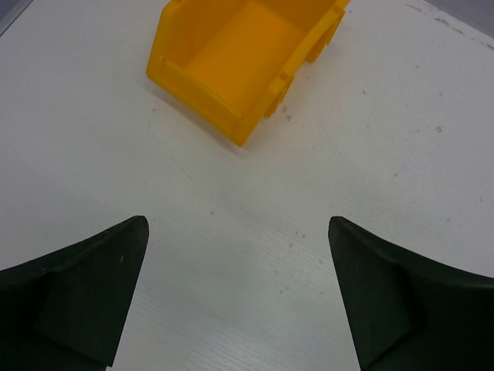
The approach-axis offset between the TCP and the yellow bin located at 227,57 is 9.9in.
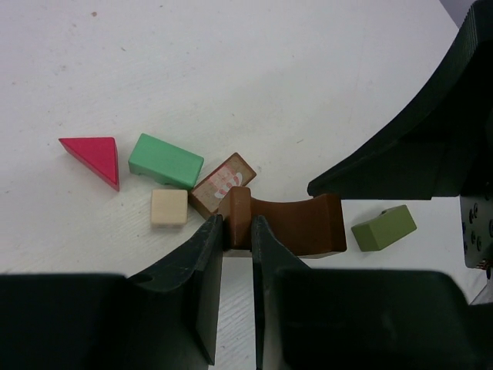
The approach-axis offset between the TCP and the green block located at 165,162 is 4.4in.
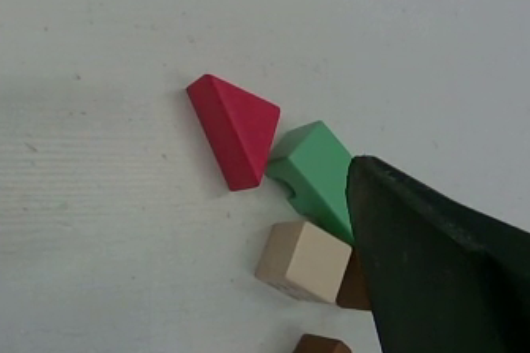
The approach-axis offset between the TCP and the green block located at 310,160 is 3.9in.
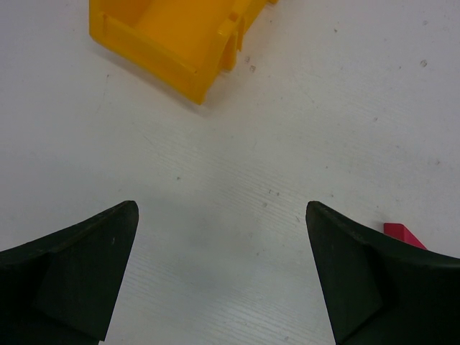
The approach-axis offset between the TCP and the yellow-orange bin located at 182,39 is 8.3in.
